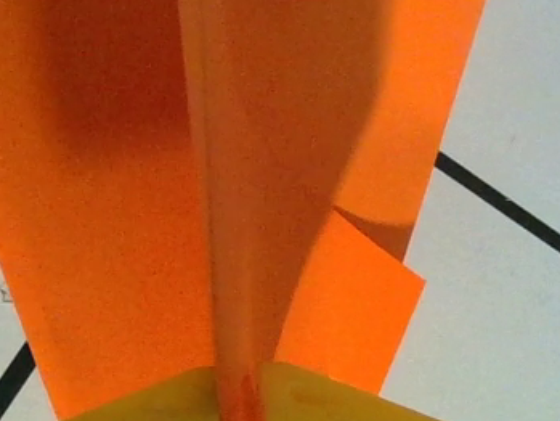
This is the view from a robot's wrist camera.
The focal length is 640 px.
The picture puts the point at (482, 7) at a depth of 152 mm.
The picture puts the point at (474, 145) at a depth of 144 mm.
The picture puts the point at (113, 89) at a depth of 122 mm.
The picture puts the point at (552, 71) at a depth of 155 mm.
